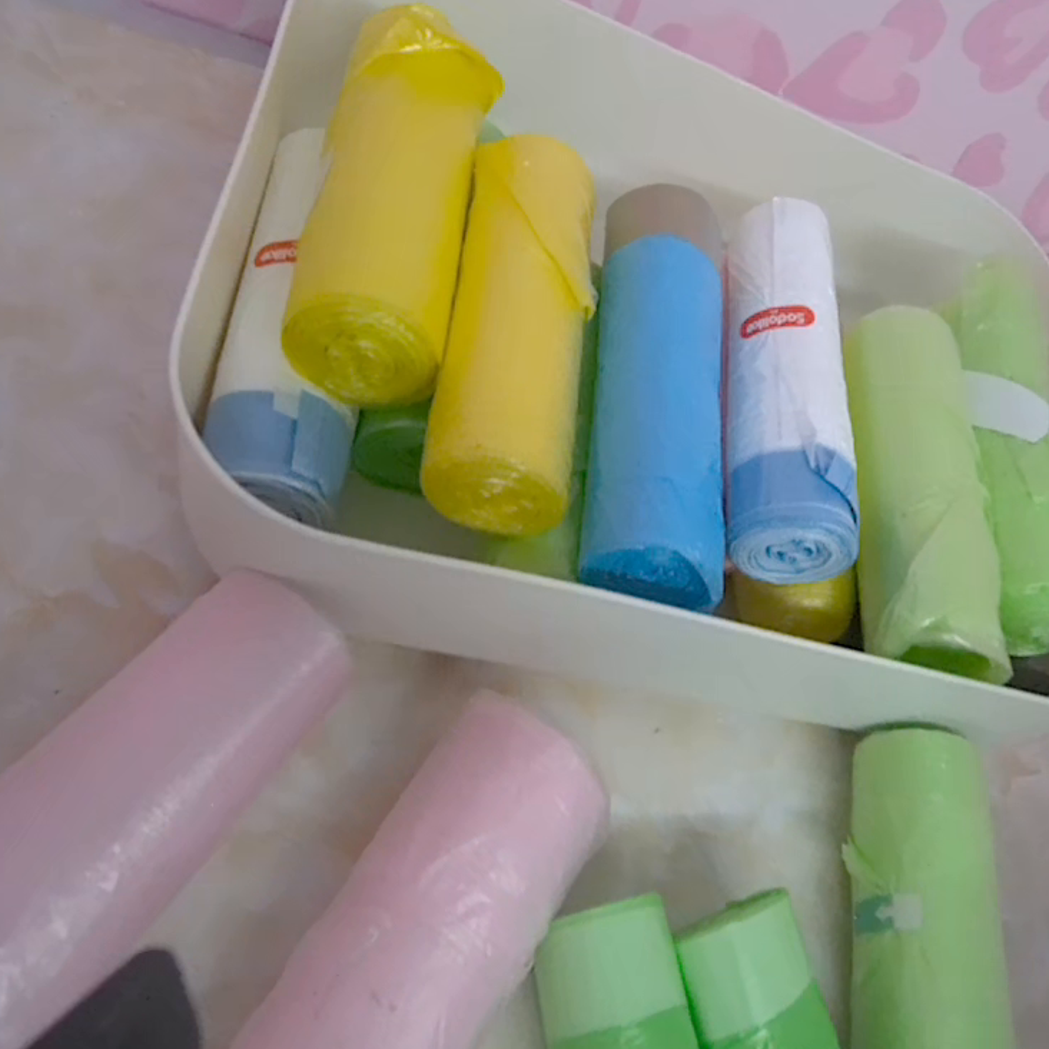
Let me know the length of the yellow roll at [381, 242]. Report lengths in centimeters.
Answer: 13.0 cm
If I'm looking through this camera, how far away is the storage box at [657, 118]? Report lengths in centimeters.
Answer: 43.7 cm
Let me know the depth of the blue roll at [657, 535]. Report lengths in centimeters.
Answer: 28.2 cm
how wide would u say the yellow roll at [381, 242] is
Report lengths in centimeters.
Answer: 4.3 cm
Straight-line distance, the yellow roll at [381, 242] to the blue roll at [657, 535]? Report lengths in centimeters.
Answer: 11.5 cm
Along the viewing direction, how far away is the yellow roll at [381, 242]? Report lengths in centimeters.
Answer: 28.4 cm
